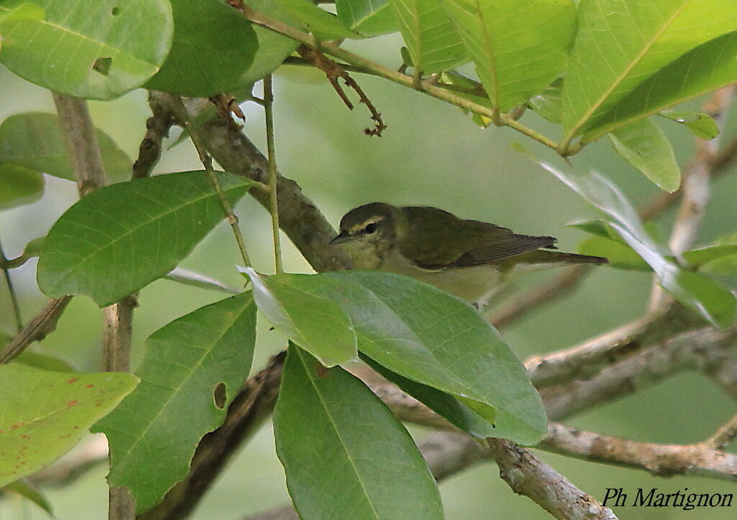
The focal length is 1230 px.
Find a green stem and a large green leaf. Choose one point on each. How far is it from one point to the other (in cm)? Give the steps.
Green stem: pixel (393, 75), depth ≈ 53.2 cm
Large green leaf: pixel (435, 344), depth ≈ 52.0 cm
Offset across the image ≈ 11.7 cm
Depth offset = 53.2 - 52.0 = 1.2 cm
Distance = √(offset across the image² + depth offset²) = √(11.7² + 1.2²) = 11.8 cm
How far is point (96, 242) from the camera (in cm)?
53.6
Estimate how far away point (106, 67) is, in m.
0.493
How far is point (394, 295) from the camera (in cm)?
53.0
